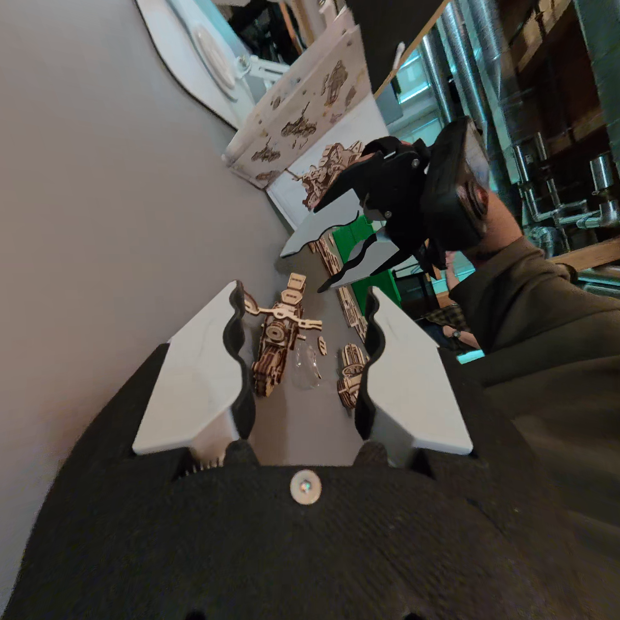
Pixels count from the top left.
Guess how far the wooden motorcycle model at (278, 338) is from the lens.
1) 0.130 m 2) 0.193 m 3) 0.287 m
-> 2
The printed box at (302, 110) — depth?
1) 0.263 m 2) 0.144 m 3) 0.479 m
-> 1
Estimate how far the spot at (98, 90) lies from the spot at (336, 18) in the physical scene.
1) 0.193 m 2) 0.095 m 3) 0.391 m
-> 1
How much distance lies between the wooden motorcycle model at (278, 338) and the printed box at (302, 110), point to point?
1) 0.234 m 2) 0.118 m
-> 1
